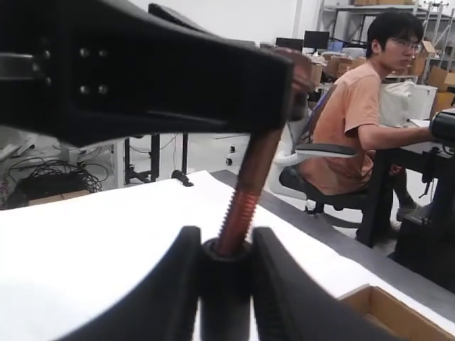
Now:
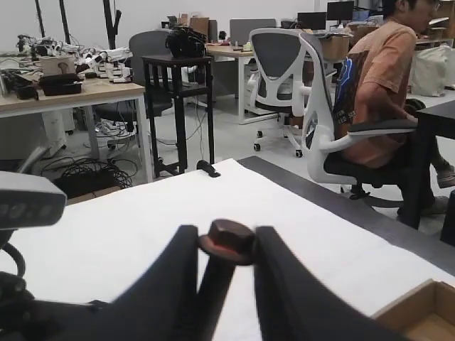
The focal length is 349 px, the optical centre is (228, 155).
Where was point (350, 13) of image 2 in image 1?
[325, 42]
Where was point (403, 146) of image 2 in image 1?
[363, 172]
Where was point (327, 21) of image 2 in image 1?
[303, 48]
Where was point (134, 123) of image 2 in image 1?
hidden
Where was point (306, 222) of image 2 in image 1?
hidden
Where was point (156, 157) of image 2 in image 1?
[127, 164]
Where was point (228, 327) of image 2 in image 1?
hidden
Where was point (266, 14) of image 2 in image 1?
[247, 35]
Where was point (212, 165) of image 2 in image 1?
[186, 176]
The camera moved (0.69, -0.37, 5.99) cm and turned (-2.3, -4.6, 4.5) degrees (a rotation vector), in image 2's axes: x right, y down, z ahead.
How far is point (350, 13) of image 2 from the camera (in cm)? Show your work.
Same point in image 1: (325, 42)
Lens distortion: small
Corrected for the turn = (325, 42) rotated by (2.3, 4.6, -4.5) degrees = (347, 14)
Disparity in x = 347 - 350 = -3 px, too small to triangulate
Depth ≈ 414.3 cm
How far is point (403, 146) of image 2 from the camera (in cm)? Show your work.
Same point in image 1: (363, 172)
Lens distortion: small
Corrected for the turn = (363, 172) rotated by (2.3, 4.6, -4.5) degrees = (397, 146)
Disparity in x = 397 - 403 = -6 px, too small to triangulate
Depth ≈ 140.3 cm
